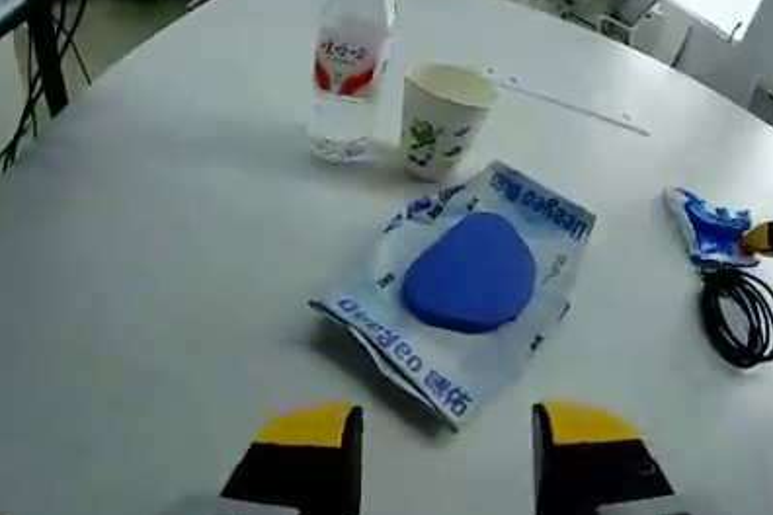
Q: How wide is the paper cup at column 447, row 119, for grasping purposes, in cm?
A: 6 centimeters.
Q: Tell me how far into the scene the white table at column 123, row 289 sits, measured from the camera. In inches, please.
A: 8 inches.
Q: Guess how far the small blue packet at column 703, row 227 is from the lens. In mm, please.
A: 393 millimeters.
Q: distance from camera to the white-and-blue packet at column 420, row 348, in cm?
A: 22 centimeters.
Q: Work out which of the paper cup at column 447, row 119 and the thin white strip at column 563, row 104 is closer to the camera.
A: The paper cup.
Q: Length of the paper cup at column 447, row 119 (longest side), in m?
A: 0.10 meters.
